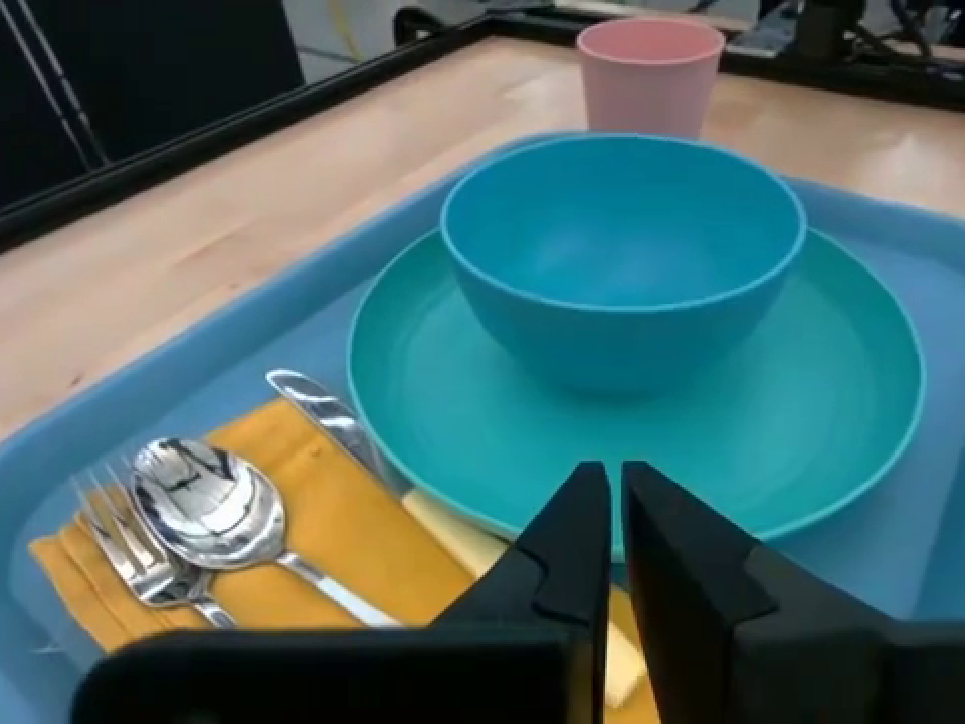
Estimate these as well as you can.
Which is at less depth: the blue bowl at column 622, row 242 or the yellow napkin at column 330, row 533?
the yellow napkin

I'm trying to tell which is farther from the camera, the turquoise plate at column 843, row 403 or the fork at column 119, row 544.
the turquoise plate

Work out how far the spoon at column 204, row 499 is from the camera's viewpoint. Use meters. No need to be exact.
around 0.25m

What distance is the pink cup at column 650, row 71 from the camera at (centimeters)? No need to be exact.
around 35cm

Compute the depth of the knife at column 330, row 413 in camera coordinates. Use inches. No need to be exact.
around 12in

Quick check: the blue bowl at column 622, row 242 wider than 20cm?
no

